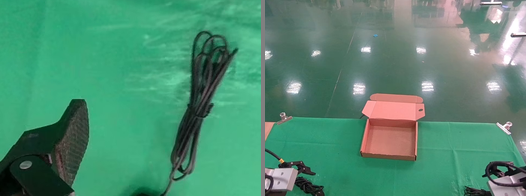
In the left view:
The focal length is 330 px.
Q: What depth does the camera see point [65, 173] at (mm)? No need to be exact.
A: 120mm
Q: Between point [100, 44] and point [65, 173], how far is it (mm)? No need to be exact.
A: 197mm
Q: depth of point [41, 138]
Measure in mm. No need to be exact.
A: 118mm
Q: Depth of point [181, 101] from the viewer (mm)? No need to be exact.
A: 316mm
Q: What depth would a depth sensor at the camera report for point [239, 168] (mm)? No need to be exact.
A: 335mm
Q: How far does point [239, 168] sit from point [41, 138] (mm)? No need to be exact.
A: 268mm
